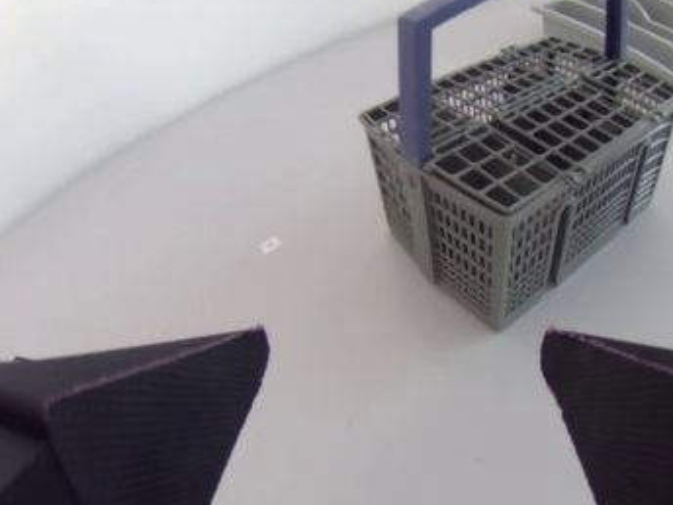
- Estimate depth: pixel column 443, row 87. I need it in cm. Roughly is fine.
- Its depth is about 31 cm.
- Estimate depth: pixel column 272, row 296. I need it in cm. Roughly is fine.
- Its depth is about 37 cm.
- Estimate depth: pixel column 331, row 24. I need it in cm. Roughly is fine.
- Its depth is about 71 cm.
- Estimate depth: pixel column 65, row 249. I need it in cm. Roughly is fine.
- Its depth is about 50 cm.
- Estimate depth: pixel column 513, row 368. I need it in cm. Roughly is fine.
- Its depth is about 28 cm.
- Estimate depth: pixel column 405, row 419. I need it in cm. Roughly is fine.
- Its depth is about 27 cm.
